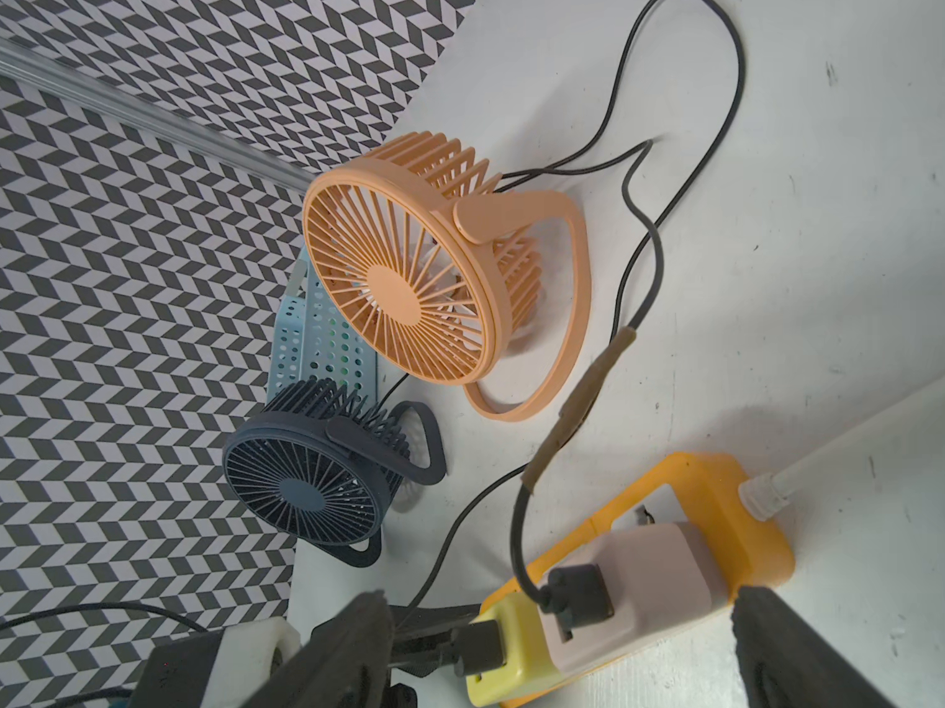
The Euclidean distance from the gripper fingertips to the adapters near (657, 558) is 48mm.
